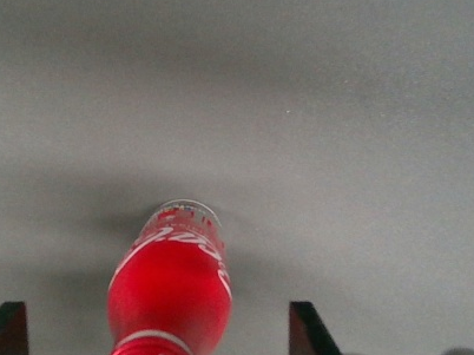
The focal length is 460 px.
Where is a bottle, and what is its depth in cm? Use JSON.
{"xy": [169, 293], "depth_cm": 15.5}
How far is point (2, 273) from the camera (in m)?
0.298
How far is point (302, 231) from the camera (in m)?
0.287
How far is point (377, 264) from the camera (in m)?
0.287
